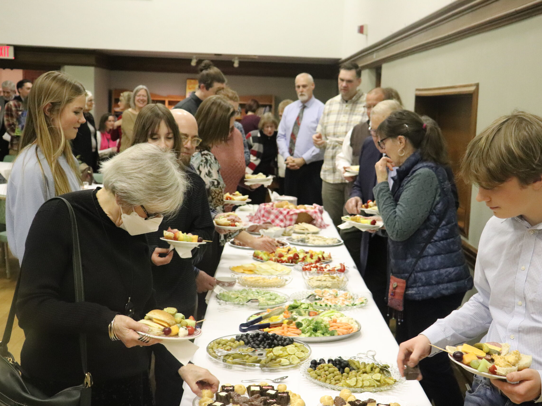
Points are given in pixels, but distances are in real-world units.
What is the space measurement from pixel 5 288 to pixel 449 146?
4190mm

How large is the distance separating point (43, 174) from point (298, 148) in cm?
446

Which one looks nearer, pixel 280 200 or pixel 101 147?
pixel 280 200

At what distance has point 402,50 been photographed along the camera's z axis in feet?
16.6

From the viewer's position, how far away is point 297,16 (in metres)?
8.70

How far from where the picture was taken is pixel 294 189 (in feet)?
20.7

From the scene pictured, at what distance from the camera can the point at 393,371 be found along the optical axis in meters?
1.75

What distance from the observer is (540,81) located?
2.53 meters

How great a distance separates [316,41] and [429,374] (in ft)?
23.2

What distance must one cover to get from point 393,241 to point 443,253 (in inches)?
10.0

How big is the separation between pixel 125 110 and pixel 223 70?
9.60 ft

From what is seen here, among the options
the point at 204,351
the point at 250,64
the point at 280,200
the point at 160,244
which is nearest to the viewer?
the point at 204,351

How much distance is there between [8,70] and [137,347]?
1564 centimetres

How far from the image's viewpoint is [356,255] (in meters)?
4.74

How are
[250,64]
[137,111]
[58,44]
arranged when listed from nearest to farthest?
[137,111]
[58,44]
[250,64]

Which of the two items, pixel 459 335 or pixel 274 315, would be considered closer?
pixel 459 335

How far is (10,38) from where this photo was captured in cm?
869

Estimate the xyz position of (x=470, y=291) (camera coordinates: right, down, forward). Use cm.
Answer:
(121, 54, 343)

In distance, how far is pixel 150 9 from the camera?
28.3 ft

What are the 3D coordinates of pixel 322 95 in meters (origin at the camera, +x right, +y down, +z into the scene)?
(0.97, -2.02, 10.58)

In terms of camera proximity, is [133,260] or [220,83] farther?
[220,83]

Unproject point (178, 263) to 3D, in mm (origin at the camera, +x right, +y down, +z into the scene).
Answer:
(-396, 258, 2431)

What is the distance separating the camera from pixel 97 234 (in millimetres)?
1623
